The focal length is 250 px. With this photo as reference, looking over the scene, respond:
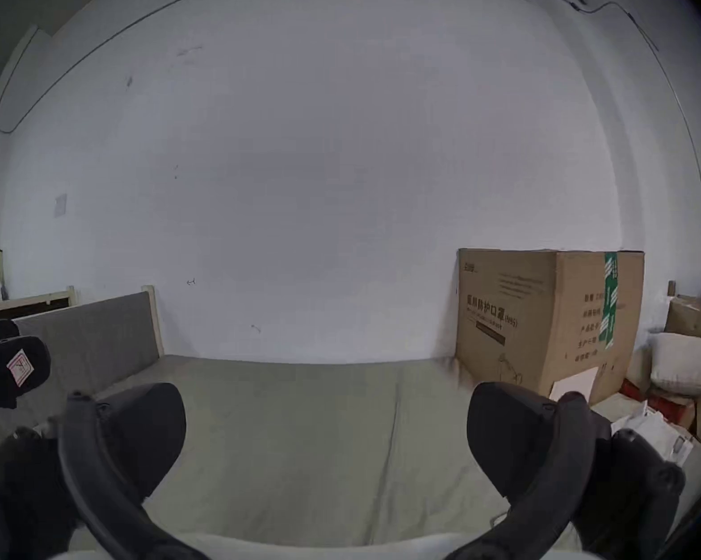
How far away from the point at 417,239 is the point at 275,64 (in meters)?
1.157

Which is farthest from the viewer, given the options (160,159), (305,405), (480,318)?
(160,159)

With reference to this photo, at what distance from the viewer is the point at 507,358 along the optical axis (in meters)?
0.692

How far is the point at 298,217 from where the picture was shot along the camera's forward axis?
1.055 metres

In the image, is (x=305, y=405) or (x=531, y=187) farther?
(x=531, y=187)

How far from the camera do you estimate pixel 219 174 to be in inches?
40.21

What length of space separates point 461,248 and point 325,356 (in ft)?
2.565

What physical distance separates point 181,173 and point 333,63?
3.174 ft

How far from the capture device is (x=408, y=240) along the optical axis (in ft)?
3.528

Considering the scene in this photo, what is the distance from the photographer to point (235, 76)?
37.76 inches

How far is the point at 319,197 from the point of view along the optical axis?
3.436 feet

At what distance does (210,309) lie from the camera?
1.085m

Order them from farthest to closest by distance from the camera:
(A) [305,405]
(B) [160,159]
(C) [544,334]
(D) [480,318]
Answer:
(B) [160,159]
(D) [480,318]
(A) [305,405]
(C) [544,334]

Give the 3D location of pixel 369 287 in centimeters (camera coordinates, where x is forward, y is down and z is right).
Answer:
(109.3, 3.3, 8.3)

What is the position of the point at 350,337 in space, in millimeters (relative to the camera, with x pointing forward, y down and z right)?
(1110, 254, 0)

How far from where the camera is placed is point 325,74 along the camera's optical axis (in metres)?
0.977

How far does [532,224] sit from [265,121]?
1.391 metres

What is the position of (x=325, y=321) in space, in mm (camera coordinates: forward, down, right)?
(1102, 185, -108)

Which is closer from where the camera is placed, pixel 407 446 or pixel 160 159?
pixel 407 446

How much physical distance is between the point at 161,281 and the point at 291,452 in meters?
1.071

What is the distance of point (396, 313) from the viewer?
3.631 feet

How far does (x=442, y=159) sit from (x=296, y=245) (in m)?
0.772

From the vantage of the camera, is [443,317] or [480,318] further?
[443,317]
